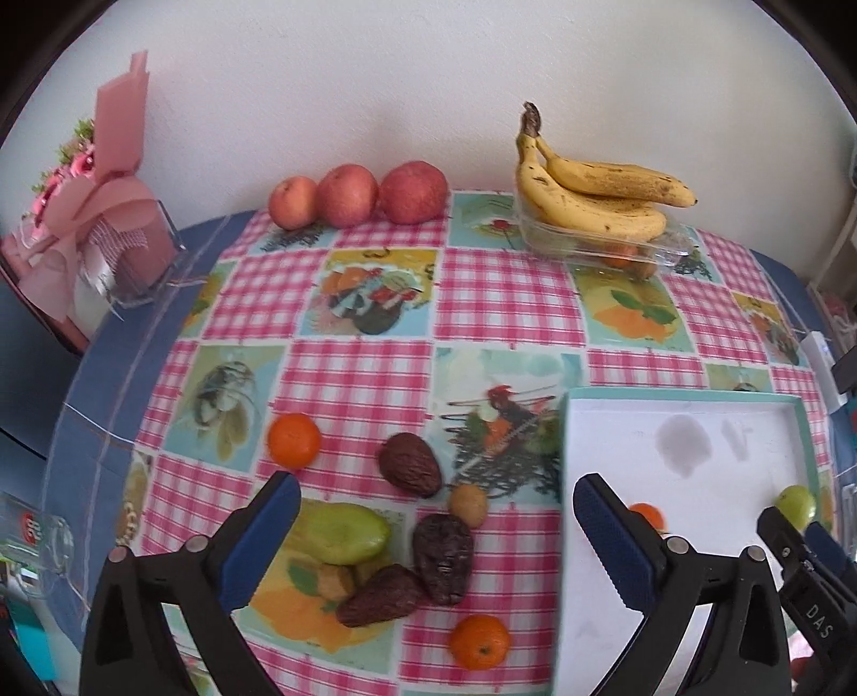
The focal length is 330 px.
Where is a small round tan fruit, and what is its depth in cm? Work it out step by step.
Position in the image: (467, 505)
Endpoints: (458, 517), (481, 488)
Apparent size = sqrt((481 - 458)^2 + (517 - 488)^2) = 37 px
Real size: about 2.1 cm
Distance = focal length * real size / apparent size = 330 * 2.1 / 37 = 18.7 cm
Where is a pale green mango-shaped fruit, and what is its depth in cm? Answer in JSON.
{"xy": [343, 532], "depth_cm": 16.0}
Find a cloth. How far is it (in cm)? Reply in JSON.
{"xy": [357, 379], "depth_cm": 24.4}
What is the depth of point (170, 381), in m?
0.257
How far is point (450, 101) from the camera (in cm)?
27.9
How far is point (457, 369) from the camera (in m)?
0.241
